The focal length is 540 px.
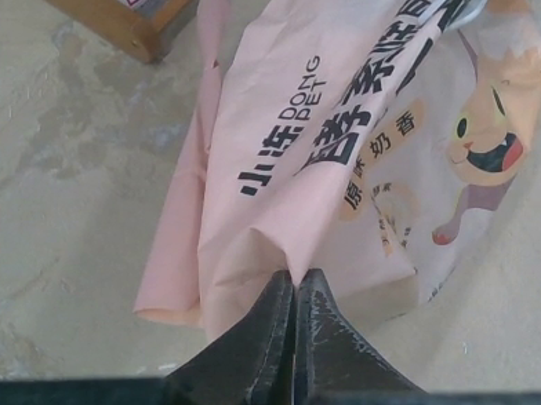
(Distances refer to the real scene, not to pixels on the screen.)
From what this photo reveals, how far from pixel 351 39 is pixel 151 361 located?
204 millimetres

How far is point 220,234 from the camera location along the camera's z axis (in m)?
0.17

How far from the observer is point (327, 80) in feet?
0.63

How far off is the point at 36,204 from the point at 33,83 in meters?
0.08

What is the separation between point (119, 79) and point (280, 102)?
0.19 meters

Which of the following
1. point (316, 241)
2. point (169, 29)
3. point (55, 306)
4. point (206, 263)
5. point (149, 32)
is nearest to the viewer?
point (316, 241)

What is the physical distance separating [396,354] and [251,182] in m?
0.17

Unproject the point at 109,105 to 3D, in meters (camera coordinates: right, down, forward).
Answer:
(-0.101, -0.062, 0.351)

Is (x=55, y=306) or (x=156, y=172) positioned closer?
(x=55, y=306)

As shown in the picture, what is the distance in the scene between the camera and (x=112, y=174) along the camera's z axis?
1.105ft

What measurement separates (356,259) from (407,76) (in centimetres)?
6.0

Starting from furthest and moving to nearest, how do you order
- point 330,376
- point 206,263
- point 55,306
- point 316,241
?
point 55,306 → point 206,263 → point 316,241 → point 330,376

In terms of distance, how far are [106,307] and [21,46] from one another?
18.4 cm

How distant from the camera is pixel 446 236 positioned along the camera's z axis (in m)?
0.22

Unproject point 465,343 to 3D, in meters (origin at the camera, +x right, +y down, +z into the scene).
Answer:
(0.113, 0.082, 0.301)

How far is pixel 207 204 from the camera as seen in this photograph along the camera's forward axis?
178mm

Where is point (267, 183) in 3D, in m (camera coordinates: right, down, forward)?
(-0.001, -0.006, 0.173)

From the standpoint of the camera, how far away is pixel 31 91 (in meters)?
0.35

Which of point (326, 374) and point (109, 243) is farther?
point (109, 243)

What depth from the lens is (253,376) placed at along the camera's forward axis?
0.08 m

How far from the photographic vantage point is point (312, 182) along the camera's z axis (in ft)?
0.47

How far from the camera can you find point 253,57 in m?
0.23
